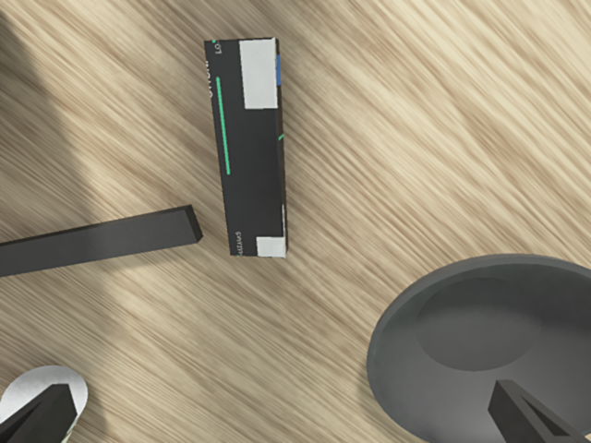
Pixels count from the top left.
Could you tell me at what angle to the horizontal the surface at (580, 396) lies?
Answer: About 55°.
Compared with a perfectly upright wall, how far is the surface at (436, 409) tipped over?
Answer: About 41°.
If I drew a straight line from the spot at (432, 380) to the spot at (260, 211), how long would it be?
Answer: About 13 centimetres.
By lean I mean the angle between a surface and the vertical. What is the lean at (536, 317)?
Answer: About 90°.
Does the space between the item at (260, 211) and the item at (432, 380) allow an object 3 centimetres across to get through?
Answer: Yes.
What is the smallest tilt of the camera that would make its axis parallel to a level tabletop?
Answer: About 65°.
